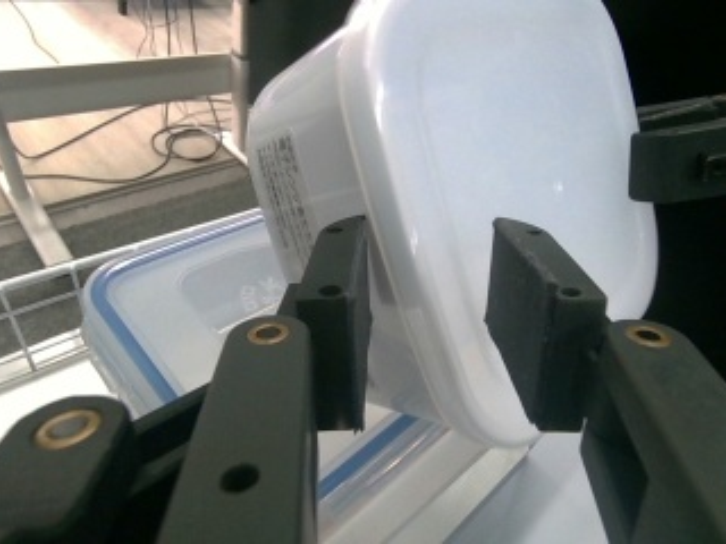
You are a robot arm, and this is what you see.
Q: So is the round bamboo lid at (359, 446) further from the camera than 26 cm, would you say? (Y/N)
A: not in view
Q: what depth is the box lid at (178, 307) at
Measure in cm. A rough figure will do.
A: 18 cm
